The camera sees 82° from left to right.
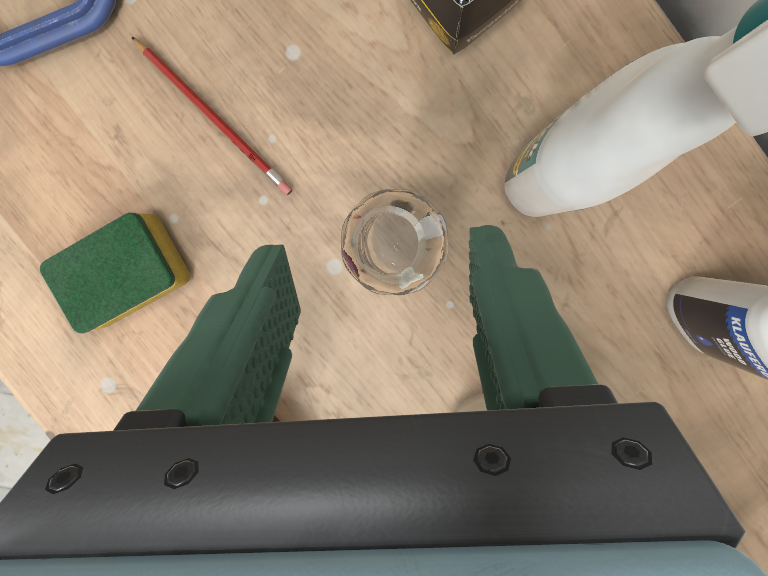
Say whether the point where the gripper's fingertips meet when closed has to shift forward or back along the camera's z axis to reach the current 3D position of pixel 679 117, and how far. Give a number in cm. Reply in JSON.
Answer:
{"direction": "forward", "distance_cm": 2.1}

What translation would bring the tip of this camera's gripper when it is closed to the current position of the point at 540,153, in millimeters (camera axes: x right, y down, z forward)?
(88, -69, 93)

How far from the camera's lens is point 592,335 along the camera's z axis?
35.6cm

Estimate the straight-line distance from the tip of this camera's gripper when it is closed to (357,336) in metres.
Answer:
0.22

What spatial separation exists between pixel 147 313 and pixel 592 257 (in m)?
0.37

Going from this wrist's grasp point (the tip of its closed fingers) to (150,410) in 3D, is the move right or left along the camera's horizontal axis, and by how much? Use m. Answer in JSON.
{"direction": "left", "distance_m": 0.044}

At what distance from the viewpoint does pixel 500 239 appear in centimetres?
13.2

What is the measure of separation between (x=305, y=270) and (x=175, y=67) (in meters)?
0.19

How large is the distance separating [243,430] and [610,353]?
35.4 cm

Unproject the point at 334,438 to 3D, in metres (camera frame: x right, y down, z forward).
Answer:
(-0.007, 0.022, 0.065)

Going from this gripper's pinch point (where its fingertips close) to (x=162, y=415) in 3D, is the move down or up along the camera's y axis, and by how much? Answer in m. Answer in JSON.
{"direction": "down", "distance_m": 0.030}

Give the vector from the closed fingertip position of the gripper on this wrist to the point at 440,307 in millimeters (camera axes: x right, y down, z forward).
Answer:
(48, 22, 209)

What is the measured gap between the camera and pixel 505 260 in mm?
122

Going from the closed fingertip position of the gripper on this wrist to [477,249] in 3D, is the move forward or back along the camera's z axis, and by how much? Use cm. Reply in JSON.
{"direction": "back", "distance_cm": 2.4}

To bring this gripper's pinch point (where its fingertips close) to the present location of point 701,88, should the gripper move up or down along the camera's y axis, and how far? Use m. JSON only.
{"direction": "up", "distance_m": 0.066}

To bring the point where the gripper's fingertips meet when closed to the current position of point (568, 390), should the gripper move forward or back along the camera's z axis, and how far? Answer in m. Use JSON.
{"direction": "back", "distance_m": 0.075}

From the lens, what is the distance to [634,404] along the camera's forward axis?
6.4cm

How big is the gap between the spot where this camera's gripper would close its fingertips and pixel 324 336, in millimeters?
230

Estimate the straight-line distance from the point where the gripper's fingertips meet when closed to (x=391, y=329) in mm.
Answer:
218

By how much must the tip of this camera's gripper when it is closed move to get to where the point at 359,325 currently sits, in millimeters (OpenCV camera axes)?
(-19, 37, 216)
